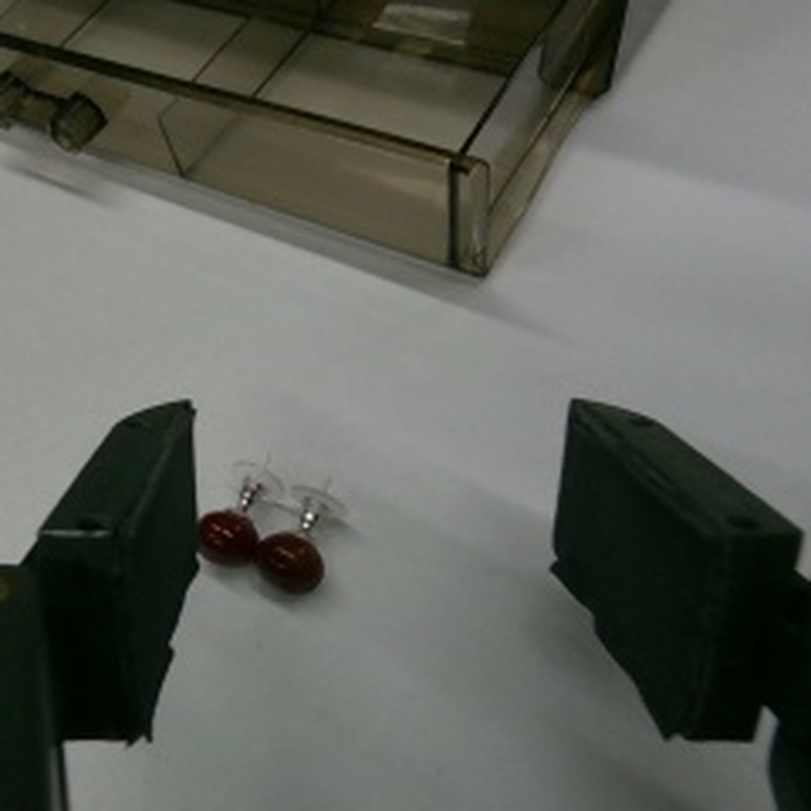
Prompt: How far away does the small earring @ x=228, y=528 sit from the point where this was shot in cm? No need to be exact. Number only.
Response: 12

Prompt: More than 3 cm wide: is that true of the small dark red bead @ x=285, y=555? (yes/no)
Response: no

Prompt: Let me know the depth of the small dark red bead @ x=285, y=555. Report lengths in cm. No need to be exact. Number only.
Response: 12

